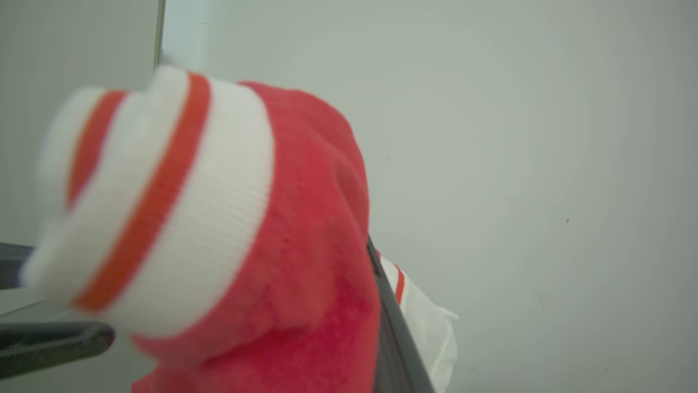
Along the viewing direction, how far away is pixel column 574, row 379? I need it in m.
Estimated at 0.488 metres.

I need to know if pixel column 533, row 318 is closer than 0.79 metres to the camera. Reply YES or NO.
YES.

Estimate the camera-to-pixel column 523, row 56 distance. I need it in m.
I'd say 0.442 metres.

